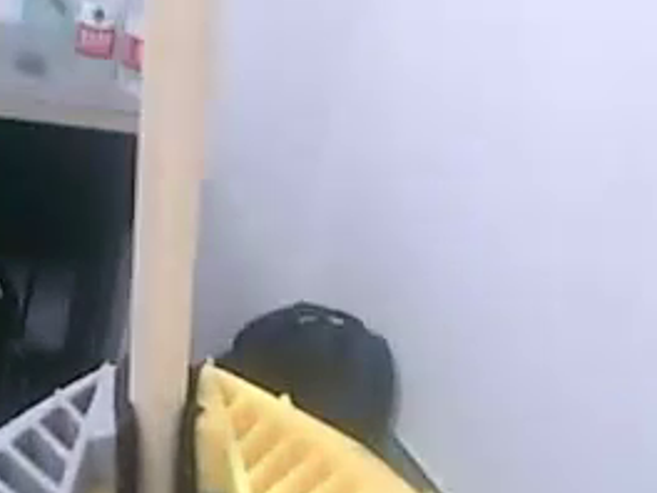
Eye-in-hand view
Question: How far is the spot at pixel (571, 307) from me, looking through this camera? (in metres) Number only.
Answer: 1.1

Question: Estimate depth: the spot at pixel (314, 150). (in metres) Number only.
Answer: 1.7

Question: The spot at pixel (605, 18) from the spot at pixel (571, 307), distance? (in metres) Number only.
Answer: 0.3

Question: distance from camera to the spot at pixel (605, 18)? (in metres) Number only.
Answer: 1.1

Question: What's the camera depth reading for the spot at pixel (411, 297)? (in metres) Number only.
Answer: 1.4

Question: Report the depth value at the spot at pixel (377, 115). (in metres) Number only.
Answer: 1.6

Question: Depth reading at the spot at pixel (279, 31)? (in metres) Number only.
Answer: 1.7

